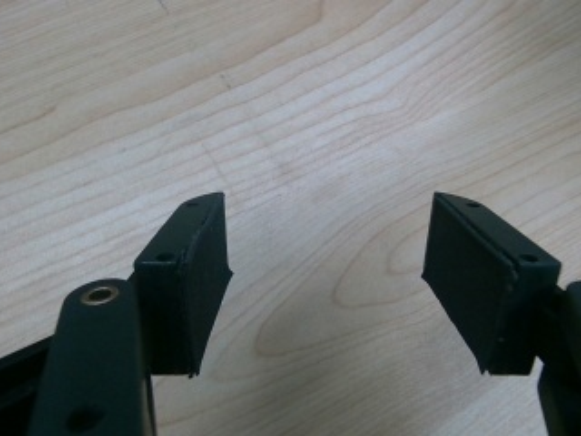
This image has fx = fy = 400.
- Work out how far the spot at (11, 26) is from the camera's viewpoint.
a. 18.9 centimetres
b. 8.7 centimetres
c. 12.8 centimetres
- a
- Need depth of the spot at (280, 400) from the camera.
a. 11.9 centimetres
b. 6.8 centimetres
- a
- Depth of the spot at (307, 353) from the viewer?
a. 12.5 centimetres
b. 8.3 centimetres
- a
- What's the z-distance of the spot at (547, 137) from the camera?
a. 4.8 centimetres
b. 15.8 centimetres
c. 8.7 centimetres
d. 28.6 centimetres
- b
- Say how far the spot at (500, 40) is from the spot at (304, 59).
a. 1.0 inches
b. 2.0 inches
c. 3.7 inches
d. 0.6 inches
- c
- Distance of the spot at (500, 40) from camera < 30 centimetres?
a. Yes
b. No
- a
